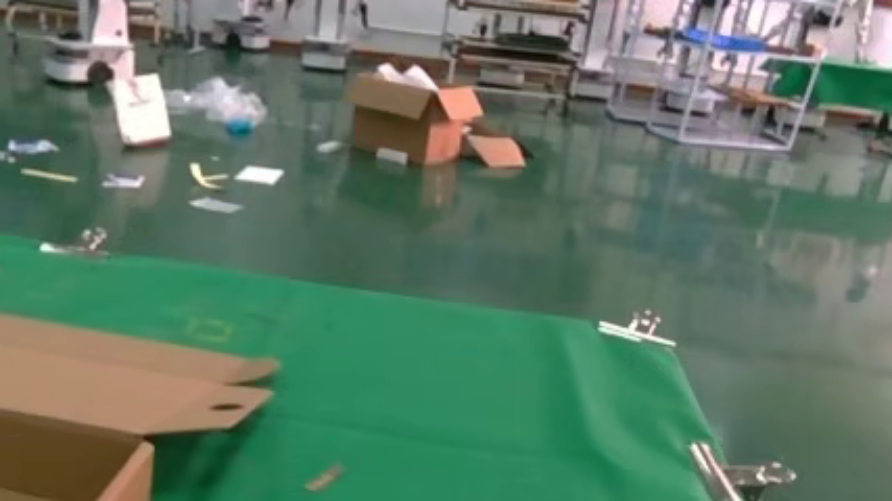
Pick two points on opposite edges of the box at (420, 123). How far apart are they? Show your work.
True size: about 61.9 cm
Edge pixels: (353, 114), (463, 129)
Apparent size = sqrt((463 - 353)^2 + (129 - 114)^2) = 111 px
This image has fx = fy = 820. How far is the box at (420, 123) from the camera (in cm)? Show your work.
Distance from the camera = focal length * true size / apparent size = 820 * 61.9 / 111 = 457.3 cm
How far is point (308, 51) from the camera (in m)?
6.930
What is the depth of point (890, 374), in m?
2.645
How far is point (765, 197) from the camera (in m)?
4.677
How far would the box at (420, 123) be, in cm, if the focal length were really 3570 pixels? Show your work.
Distance from the camera = focal length * true size / apparent size = 3570 * 61.9 / 111 = 1990.8 cm
